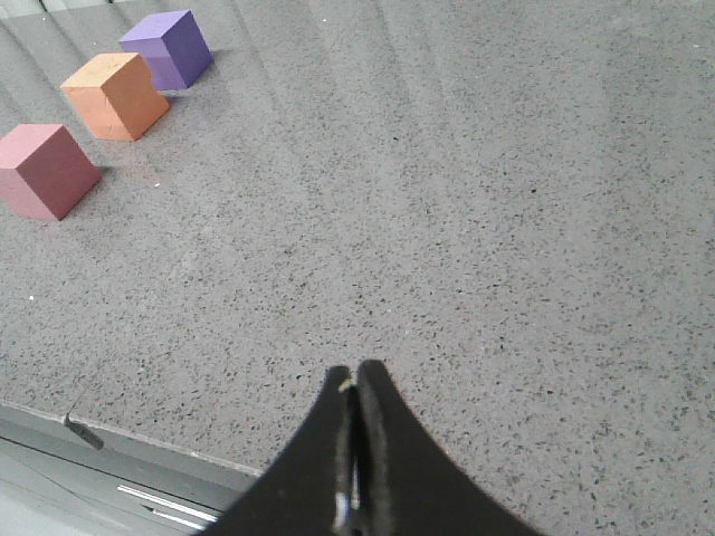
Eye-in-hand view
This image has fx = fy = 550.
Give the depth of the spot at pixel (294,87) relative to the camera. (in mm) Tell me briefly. The distance between the lens and the spot at pixel (294,87) is 540 mm.
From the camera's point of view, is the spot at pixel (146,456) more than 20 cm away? Yep
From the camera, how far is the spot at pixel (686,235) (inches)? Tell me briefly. The camera sees the spot at pixel (686,235) at a depth of 12.0 in.
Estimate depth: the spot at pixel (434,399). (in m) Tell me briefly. The spot at pixel (434,399) has a depth from the camera of 0.277 m.
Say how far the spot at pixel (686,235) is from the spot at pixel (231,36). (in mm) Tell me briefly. Going straight from the spot at pixel (686,235) to the spot at pixel (231,36) covers 555 mm.
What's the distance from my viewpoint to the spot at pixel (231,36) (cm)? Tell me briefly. Measured from the camera, the spot at pixel (231,36) is 67.1 cm away.
